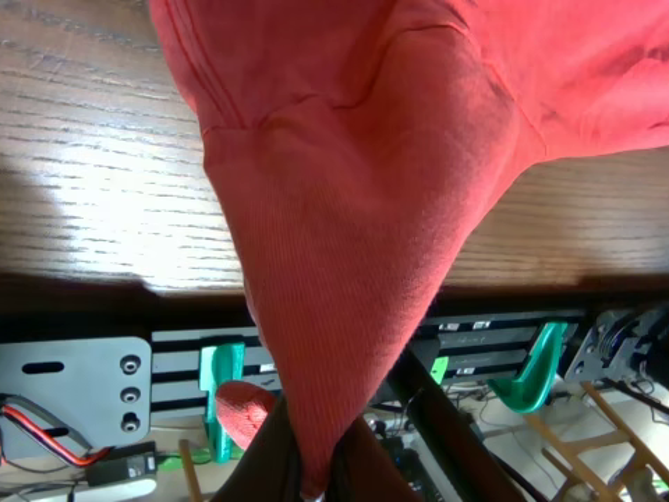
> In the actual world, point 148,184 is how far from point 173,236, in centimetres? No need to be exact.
About 3 cm, straight-line.
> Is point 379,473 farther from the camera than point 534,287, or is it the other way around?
The farther one is point 534,287.
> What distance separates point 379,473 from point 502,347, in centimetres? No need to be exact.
They're about 29 cm apart.
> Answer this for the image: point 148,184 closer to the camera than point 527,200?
Yes.
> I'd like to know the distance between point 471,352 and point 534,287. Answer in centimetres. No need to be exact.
Roughly 7 cm.
